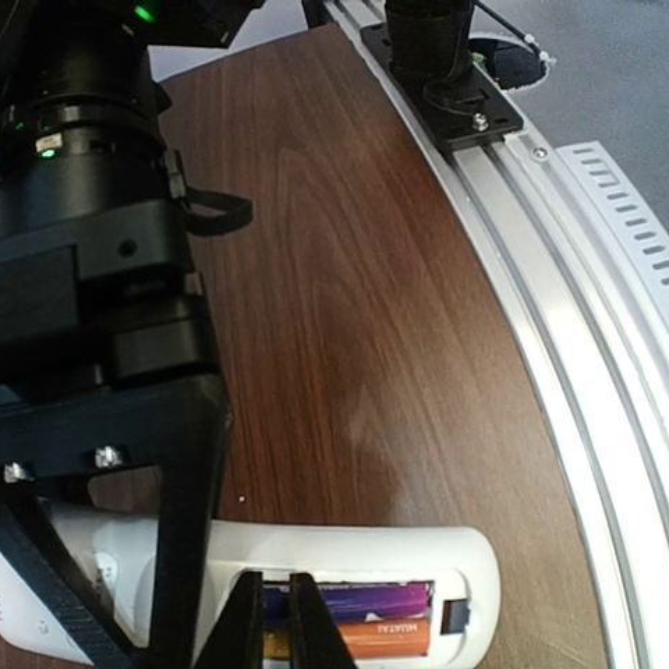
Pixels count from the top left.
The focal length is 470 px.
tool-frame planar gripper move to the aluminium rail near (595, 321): Right by 7 inches and up by 1 inch
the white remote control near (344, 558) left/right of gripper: Right
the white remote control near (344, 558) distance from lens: 4 inches
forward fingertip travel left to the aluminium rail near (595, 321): 5 inches
